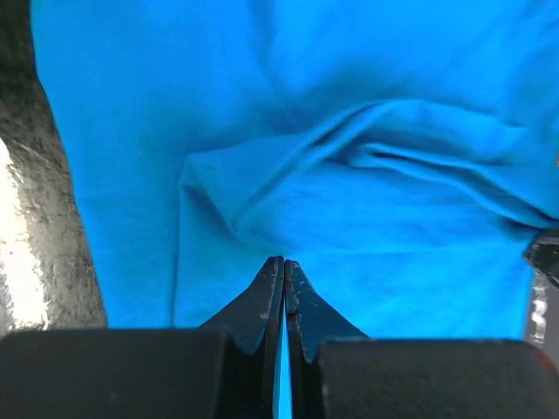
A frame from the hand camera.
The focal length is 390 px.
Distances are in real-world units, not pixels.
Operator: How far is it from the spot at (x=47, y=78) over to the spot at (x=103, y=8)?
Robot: 0.028 m or so.
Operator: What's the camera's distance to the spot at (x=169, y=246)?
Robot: Its depth is about 0.147 m.
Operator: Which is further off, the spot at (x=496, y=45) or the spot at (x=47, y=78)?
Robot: The spot at (x=496, y=45) is the farther one.
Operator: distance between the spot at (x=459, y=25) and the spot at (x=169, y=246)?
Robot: Estimated: 0.151 m.
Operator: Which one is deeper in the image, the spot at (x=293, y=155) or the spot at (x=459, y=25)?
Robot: The spot at (x=459, y=25) sits farther back.
